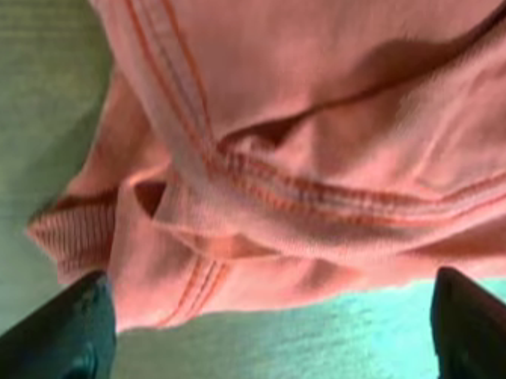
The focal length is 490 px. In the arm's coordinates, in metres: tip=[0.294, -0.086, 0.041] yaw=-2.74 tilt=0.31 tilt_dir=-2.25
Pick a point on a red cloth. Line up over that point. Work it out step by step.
Red cloth: at (434, 30)
Where the gripper would land: (238, 214)
Error right in the image ≈ 0.056 m
Error up in the image ≈ 0.044 m
Image right, in the arm's axes = (cos(yaw), sin(yaw)) = (cos(-2.74), sin(-2.74)) = (-0.920, -0.391)
Image up, in the arm's axes = (-sin(yaw), cos(yaw)) = (0.391, -0.920)
Move = error right × image right + error up × image up = 0.056 × (-0.920, -0.391) + 0.044 × (0.391, -0.920) = (-0.034, -0.062) m
Goal = tip + move = (0.294, -0.086) + (-0.034, -0.062) = (0.260, -0.148) m
Length of the move = √((-0.034)² + (-0.062)²) = 0.071 m
Lined up before the move (within 0.02 m)? 0.071 ≥ 0.02, so no
